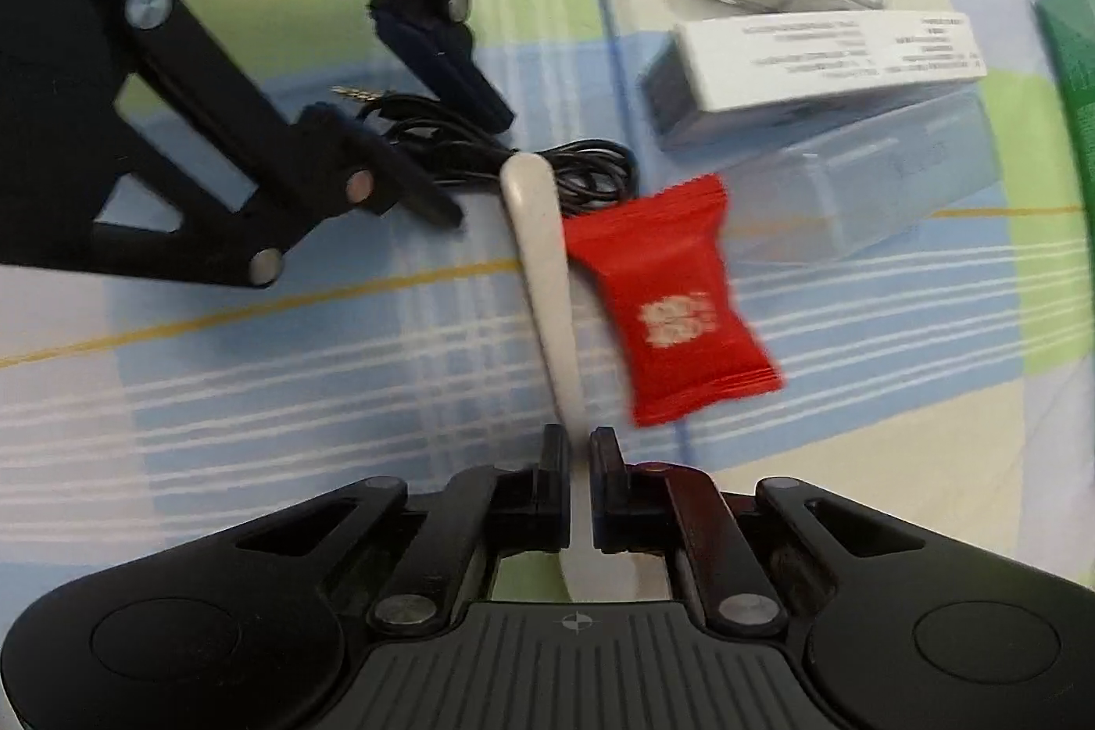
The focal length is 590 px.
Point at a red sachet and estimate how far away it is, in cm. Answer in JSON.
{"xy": [653, 255], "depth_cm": 14.9}
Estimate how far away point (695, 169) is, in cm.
17.1
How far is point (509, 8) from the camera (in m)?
0.161
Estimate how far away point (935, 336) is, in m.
0.190
